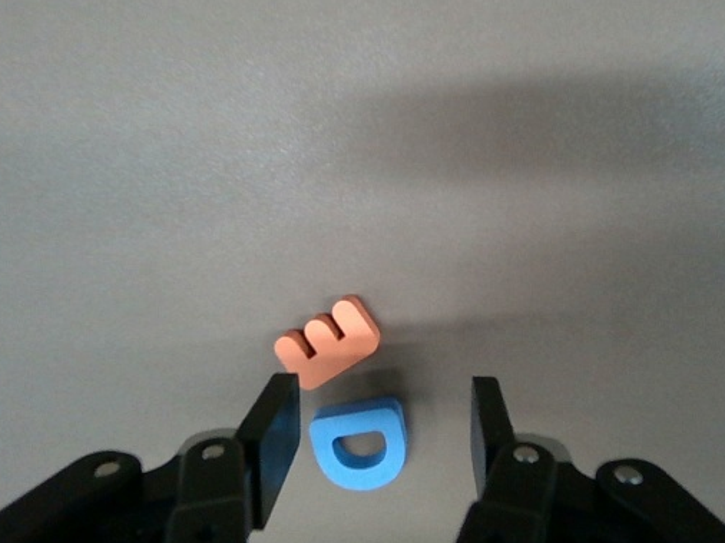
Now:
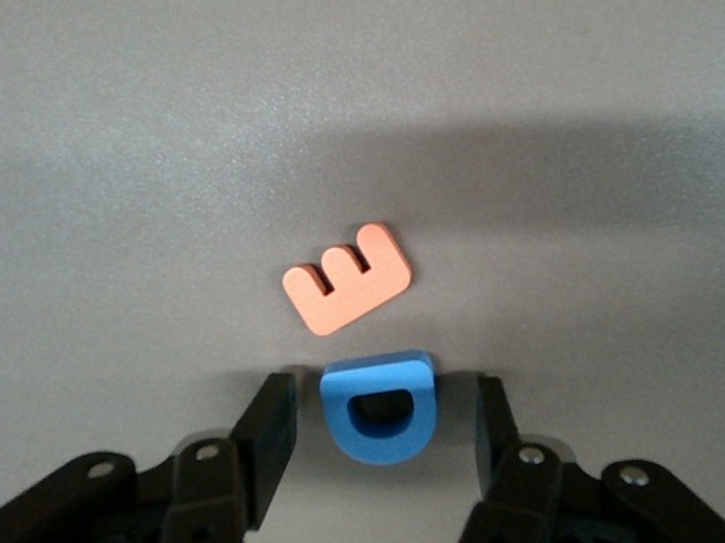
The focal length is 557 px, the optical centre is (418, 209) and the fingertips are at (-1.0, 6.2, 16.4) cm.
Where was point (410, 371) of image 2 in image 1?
[382, 417]
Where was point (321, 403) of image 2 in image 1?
[311, 443]
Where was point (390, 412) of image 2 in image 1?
[367, 448]
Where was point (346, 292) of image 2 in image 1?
[325, 356]
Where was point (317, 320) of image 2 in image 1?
[303, 377]
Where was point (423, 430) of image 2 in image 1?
[395, 462]
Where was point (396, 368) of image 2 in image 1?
[369, 415]
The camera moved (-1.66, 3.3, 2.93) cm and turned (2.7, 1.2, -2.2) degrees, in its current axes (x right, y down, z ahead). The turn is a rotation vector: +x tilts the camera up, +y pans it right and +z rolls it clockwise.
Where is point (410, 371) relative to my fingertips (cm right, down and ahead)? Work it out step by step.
Same point in image 1: (382, 417)
Lens distortion: small
Without the rotation = (382, 417) rotated by (-2.7, -1.2, 2.2) degrees = (361, 446)
Parallax in y = 446 − 371 = 75 px
Pixels from centre = 446 − 209 = 237 px
Depth = (focal length × move down − pixels from centre × move ahead) ÷ parallax = (557 × 3.3 − 237 × 2.93) ÷ 75 = (1838.1 − 694.41) ÷ 75 = 1143.69 ÷ 75 = 15.2 cm
Right of the camera = (x − centre x) × depth ÷ focal length = (410 − 418) × 15.2 ÷ 557 = -0.2 cm
Down from the camera = (y − centre y) × depth ÷ focal length = (371 − 209) × 15.2 ÷ 557 = 4.4 cm
From the fingertips = (right, down, depth) − fingertips = (-0.2, 4.4, 15.2) − (-1.0, 6.2, 16.4) = (0.8, -1.8, -1.2) cm
Between the fingers? no
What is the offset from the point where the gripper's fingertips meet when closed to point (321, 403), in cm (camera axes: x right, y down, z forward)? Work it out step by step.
Same point in image 1: (311, 443)
Lens distortion: small
Without the rotation = (311, 443) rotated by (-2.7, -1.2, 2.2) degrees = (287, 471)
Parallax in y = 471 − 403 = 68 px
Pixels from centre = 471 − 209 = 262 px
Depth = (focal length × move down − pixels from centre × move ahead) ÷ parallax = (557 × 3.3 − 262 × 2.93) ÷ 68 = (1838.1 − 767.66) ÷ 68 = 1070.44 ÷ 68 = 15.7 cm
Right of the camera = (x − centre x) × depth ÷ focal length = (321 − 418) × 15.7 ÷ 557 = -2.7 cm
Down from the camera = (y − centre y) × depth ÷ focal length = (403 − 209) × 15.7 ÷ 557 = 5.5 cm
From the fingertips = (right, down, depth) − fingertips = (-2.7, 5.5, 15.7) − (-1.0, 6.2, 16.4) = (-1.7, -0.7, -0.7) cm
Between the fingers? yes
